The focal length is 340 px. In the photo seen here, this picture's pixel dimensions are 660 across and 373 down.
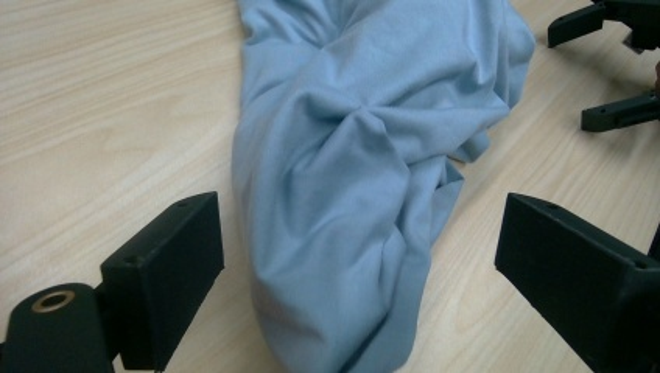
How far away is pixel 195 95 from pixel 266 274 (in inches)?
5.17

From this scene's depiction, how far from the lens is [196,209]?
3.24 inches

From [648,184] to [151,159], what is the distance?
0.334m

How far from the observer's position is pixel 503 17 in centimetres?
17.5

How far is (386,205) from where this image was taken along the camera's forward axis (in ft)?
0.450

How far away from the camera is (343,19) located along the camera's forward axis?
7.91 inches

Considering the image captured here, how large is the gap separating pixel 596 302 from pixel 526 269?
0.019m

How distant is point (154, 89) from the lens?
188 mm

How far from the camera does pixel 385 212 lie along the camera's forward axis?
0.136 meters

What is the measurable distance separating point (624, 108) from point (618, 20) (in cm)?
10.1

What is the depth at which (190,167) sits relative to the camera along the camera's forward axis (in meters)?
0.172

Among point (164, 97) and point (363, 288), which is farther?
point (164, 97)

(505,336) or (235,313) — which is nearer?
(235,313)

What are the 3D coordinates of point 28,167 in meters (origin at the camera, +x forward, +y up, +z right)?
(0.154, 0.009, -0.139)

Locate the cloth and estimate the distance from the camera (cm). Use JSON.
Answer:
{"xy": [351, 156], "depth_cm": 13.7}

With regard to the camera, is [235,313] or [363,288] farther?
[235,313]

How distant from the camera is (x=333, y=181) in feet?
0.449

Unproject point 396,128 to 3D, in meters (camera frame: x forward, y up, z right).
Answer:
(0.145, 0.025, 0.028)
